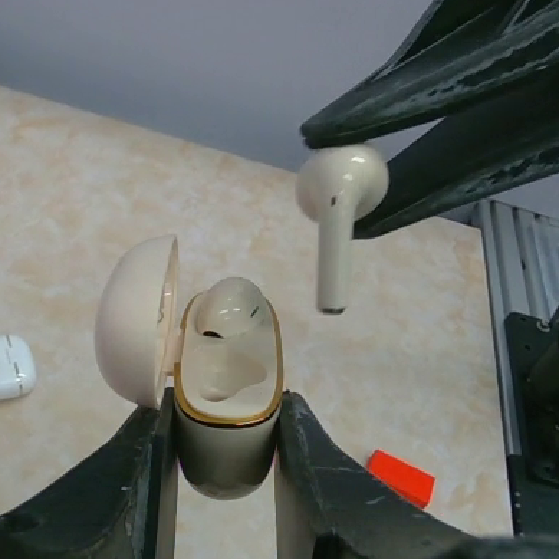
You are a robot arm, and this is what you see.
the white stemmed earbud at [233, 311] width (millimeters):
17
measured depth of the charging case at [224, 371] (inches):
5.0
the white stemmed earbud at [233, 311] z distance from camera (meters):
0.135
